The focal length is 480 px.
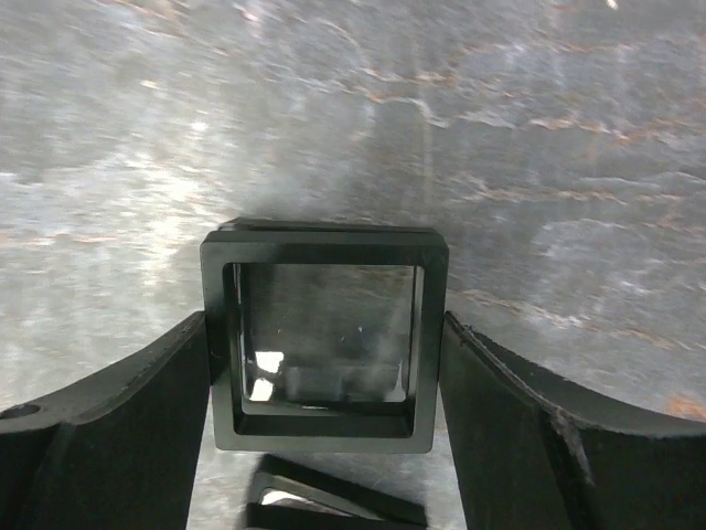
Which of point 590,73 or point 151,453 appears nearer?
point 151,453

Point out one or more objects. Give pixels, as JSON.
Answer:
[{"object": "clear window", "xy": [323, 336]}]

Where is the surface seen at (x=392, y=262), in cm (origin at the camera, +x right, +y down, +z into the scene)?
(1.0, -0.1, 13.0)

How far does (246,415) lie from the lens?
15.3 centimetres

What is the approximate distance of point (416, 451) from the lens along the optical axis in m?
0.150

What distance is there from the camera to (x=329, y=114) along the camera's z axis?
0.147 m

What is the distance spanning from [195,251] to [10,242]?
0.227 ft

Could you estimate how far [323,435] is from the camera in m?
0.148

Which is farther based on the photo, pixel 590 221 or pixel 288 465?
pixel 288 465

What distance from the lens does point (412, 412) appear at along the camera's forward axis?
149mm

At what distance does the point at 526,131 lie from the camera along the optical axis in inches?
5.75

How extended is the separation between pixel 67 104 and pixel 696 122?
0.635 ft

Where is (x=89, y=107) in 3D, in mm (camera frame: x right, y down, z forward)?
(-86, -51, 150)

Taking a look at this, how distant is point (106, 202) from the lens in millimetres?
158

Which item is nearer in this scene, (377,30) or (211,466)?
(377,30)

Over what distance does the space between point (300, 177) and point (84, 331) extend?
10.1 centimetres

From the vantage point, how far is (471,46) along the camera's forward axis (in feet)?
0.461

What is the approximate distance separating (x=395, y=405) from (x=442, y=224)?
62mm
